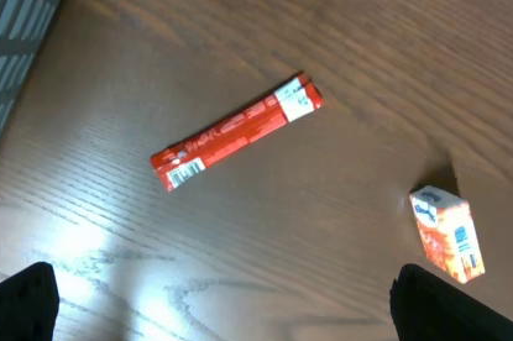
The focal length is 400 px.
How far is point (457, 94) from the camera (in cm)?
37.6
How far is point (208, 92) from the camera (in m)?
0.35
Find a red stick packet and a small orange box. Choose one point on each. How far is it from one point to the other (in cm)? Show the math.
Red stick packet: at (294, 99), depth ≈ 35.3 cm
Small orange box: at (443, 211), depth ≈ 34.0 cm
Difference across the image ≈ 15.8 cm
Depth difference = 35.3 − 34.0 = 1.3 cm
Distance = √(difference across the image² + depth difference²) = √(15.8² + 1.3²) = 15.9 cm
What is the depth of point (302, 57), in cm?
35.4
